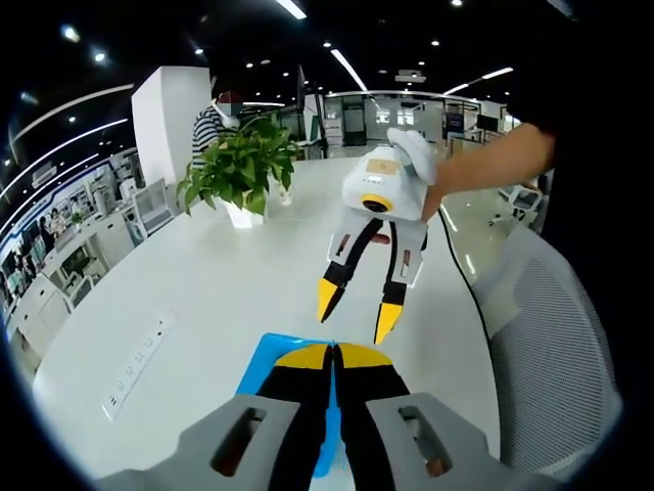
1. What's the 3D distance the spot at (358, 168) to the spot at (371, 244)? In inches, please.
roughly 14.5in
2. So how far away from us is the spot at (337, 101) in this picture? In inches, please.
roughly 205.5in
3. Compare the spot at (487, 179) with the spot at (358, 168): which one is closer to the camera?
the spot at (358, 168)
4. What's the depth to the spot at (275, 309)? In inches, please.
roughly 14.7in
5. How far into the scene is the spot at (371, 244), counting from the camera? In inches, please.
roughly 20.7in
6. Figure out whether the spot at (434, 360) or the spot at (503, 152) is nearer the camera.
the spot at (503, 152)
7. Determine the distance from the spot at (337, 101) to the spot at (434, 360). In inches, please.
roughly 259.3in
